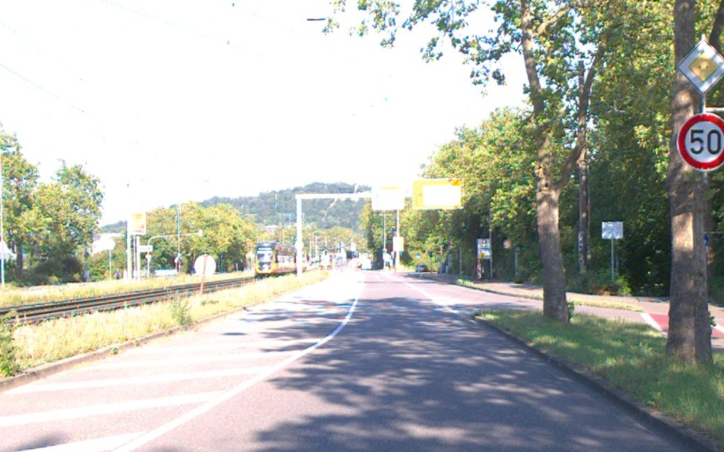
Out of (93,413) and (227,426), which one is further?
(93,413)

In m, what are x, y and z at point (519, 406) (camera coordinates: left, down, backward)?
(-1.74, 1.90, -13.46)

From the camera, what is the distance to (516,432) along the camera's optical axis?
451 inches

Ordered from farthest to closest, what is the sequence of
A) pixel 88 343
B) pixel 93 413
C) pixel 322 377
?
pixel 88 343, pixel 322 377, pixel 93 413

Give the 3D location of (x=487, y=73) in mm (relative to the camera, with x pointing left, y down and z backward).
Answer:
(-3070, -3558, -29997)

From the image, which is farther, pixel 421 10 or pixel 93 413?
pixel 421 10

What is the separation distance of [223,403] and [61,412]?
1.84 meters

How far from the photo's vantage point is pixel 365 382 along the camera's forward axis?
16282 mm

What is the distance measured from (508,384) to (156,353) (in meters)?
7.42

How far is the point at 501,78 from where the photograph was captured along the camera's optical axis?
30.1 m

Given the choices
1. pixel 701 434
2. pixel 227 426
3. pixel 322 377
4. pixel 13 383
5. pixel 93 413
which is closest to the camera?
pixel 701 434

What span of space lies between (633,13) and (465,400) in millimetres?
12056

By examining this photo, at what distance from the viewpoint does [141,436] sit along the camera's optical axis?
434 inches

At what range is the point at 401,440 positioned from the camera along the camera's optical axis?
10799 mm

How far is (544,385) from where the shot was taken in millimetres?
15881

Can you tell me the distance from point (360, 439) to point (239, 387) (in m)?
4.95

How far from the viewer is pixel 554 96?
26.1m

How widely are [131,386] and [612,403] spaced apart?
19.6 feet

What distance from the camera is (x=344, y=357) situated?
20622 millimetres

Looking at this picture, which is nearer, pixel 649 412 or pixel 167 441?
pixel 167 441

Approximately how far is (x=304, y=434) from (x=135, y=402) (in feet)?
11.0

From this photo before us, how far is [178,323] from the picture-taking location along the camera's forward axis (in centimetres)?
2731

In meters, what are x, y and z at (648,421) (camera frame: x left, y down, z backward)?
(-2.83, 1.85, -11.97)
